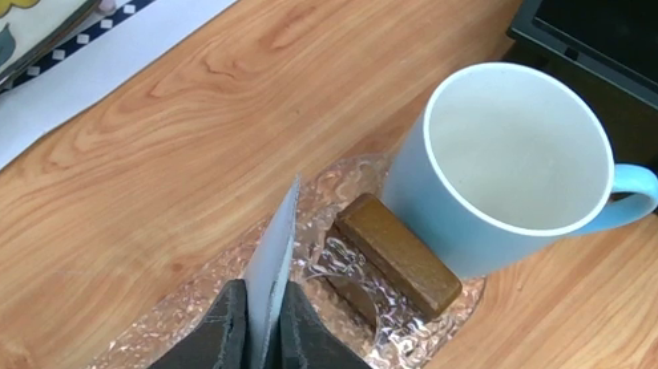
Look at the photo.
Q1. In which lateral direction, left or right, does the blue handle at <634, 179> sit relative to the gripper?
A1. Right.

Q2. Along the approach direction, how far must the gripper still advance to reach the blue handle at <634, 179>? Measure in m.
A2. 0.090 meters.

